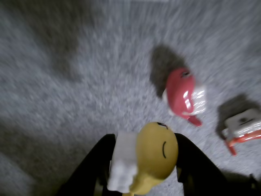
> How far apart are the spot at column 57, row 59 and the spot at column 15, row 13 in real space, point to point? Give it in centimeters. Tell me briefly.
Just about 6.5 centimeters.
> The spot at column 15, row 13 is how far from the camera? Give it in centimeters. Answer in a sentence.
The camera is 11.2 centimeters from the spot at column 15, row 13.
> The spot at column 57, row 59 is how far from the camera? Give it in centimeters. Tell me briefly.
13.7 centimeters from the camera.
